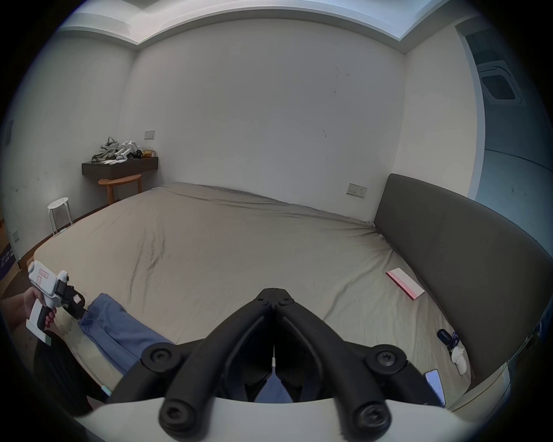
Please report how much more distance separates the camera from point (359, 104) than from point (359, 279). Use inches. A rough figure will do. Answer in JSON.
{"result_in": 16}
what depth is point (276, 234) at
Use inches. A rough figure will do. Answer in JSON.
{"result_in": 34}
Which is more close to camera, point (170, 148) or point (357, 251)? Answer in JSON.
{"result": "point (357, 251)"}
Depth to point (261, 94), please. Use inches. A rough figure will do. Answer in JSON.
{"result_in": 42}
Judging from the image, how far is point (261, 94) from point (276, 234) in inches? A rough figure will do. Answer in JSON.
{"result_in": 45}
